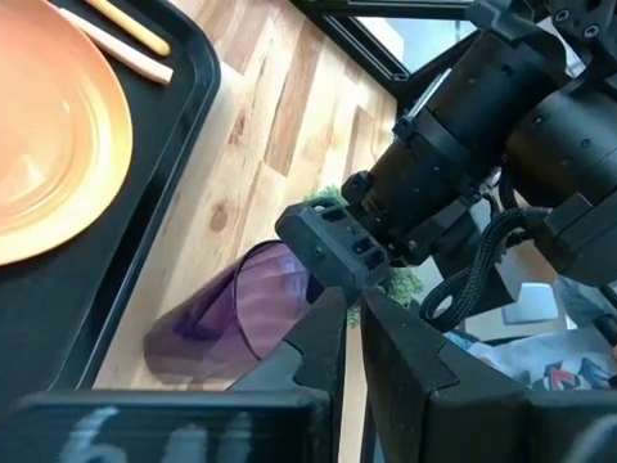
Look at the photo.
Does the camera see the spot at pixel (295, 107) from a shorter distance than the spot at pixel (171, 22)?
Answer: no
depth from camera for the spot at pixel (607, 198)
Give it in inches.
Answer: 5.9
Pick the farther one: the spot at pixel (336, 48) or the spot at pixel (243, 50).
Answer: spot at pixel (336, 48)
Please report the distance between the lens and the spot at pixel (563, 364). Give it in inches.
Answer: 31.4
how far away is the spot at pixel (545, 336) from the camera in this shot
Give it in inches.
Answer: 33.9
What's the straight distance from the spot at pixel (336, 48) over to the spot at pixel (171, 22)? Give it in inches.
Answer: 12.4
